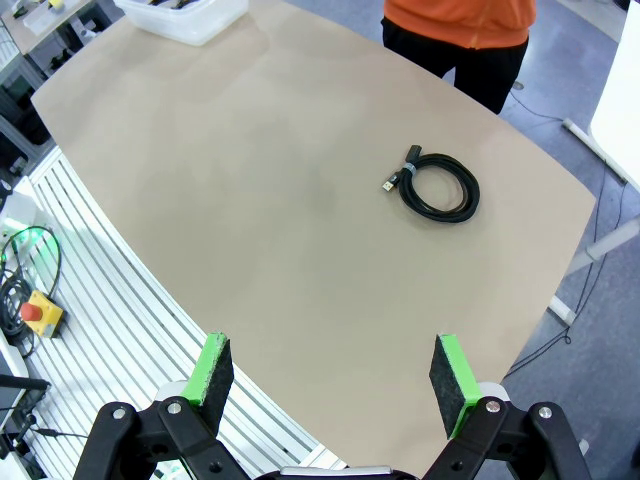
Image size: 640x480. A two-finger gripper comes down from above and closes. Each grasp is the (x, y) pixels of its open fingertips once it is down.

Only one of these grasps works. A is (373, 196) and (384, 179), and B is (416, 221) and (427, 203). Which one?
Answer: B

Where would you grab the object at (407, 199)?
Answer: [[402, 213], [420, 190]]

